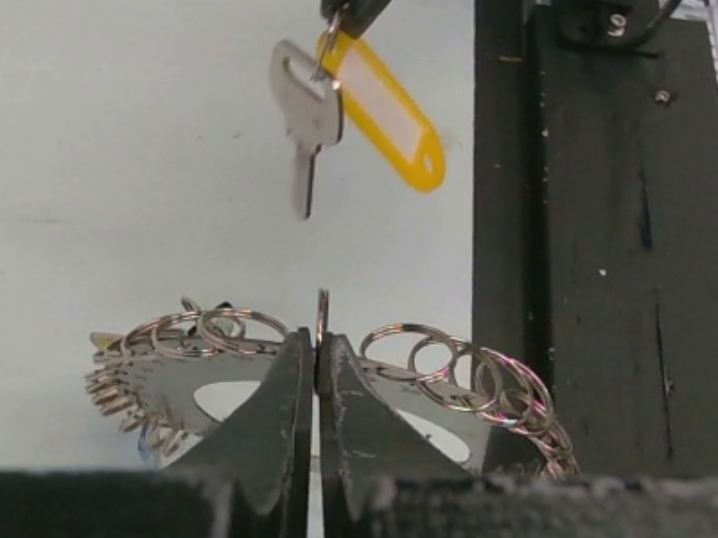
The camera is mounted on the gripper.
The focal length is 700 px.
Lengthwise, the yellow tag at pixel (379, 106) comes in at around 43 mm.
